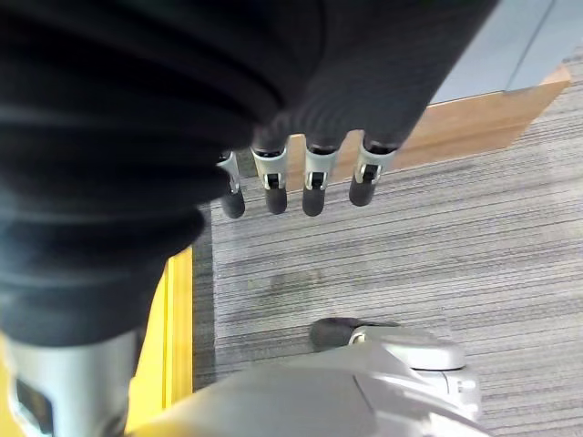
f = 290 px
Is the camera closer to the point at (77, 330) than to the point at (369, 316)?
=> yes
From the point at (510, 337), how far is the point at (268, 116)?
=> about 60.4 cm
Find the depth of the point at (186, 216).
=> about 6.9 cm
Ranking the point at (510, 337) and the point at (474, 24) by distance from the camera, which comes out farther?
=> the point at (510, 337)
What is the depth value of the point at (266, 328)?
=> about 58.1 cm
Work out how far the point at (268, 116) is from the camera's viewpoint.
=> about 8.0 cm
